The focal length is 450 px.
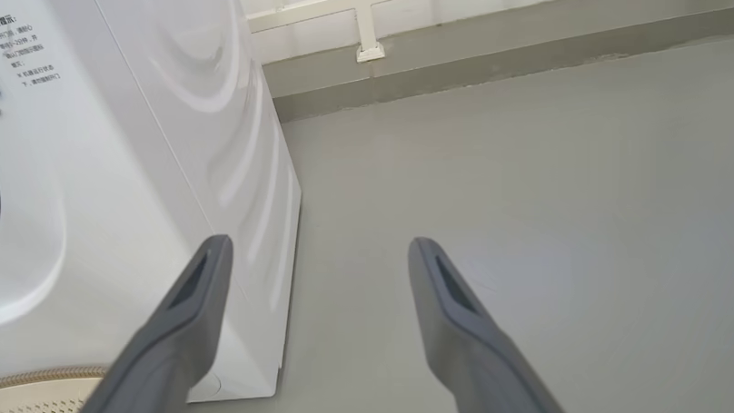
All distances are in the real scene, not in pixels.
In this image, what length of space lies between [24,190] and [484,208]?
53.7 centimetres

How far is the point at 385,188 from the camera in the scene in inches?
28.19

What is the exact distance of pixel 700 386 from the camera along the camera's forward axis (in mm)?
442

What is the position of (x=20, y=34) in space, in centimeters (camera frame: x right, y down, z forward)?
(-18.6, -9.2, 21.3)

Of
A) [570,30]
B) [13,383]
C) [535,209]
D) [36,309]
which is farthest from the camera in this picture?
[570,30]

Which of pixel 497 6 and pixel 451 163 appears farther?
pixel 497 6

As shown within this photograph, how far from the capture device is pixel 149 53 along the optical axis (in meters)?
0.298

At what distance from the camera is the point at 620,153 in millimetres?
675

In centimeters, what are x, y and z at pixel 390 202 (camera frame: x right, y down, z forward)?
(3.4, -0.6, 68.9)

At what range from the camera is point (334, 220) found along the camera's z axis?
0.683 meters

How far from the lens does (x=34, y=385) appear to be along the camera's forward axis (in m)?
0.415

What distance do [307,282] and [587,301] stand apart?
1.060 feet

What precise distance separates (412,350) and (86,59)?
0.424 m

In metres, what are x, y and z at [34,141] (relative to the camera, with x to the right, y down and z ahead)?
(-0.211, -0.041, 0.258)

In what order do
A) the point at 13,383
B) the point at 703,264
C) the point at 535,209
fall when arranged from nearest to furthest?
1. the point at 13,383
2. the point at 703,264
3. the point at 535,209

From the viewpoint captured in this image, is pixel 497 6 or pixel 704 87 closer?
pixel 704 87

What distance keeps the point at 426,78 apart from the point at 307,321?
0.544 meters

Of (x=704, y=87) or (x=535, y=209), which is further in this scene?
(x=704, y=87)

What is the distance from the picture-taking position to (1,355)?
0.400 meters

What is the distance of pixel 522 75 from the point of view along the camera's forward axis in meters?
0.877

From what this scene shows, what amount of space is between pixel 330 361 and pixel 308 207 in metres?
0.269

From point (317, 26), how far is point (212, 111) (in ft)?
2.043

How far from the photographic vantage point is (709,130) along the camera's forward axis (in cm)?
67.8
